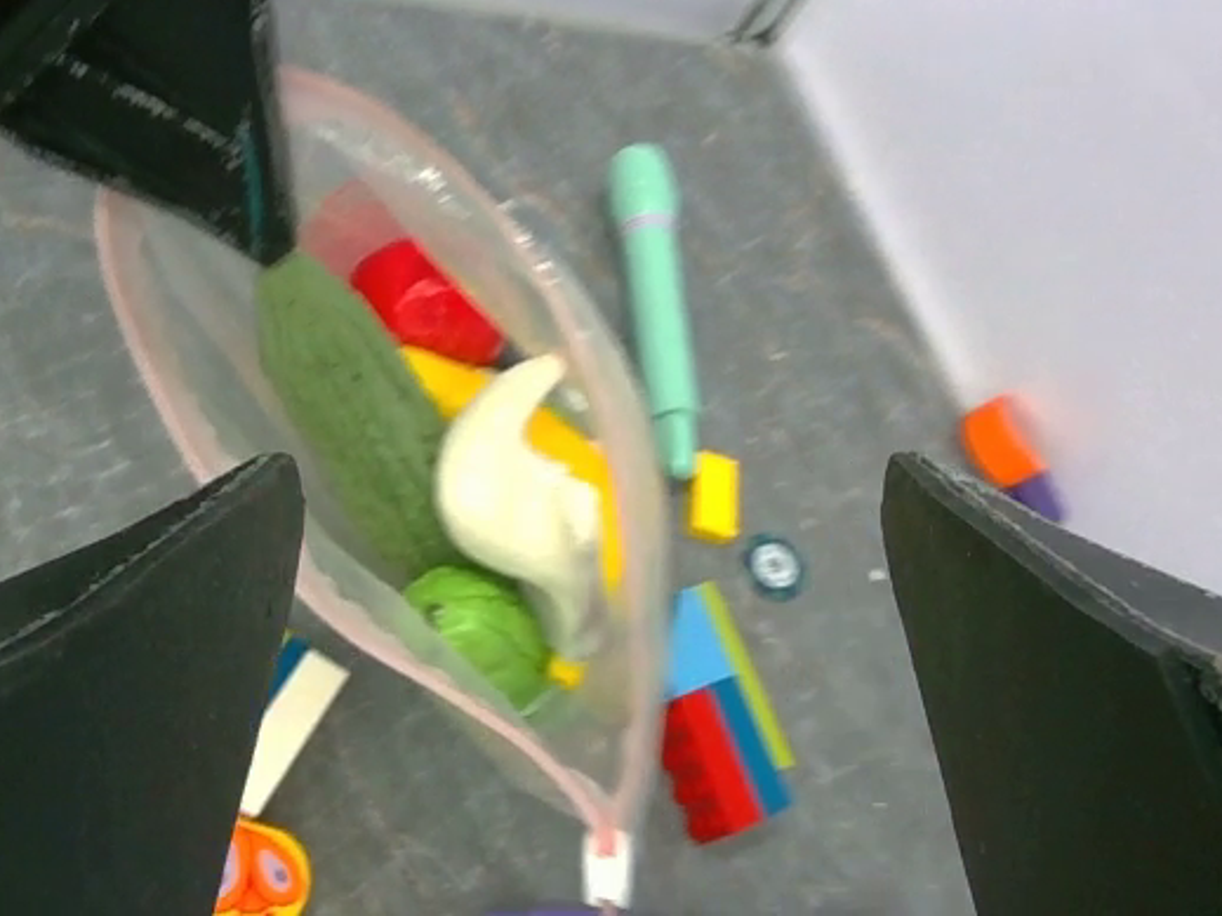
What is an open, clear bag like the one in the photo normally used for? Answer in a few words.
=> Holding and storing things
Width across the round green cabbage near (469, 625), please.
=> 2.7 centimetres
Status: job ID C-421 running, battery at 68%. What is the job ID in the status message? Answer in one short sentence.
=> The job ID is C-421.
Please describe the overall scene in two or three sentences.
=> An open, see-through bag with a pink rim sits on a mottled grey surface, holding what look like toy vegetables, including a cucumber and a cabbage. Around it are a marker-like pen, colourful blocks and a few other small items. Dark gripper parts show at the left and right edges, and a pale wall is at the upper right.
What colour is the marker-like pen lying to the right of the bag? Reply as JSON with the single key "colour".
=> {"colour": "mint green"}
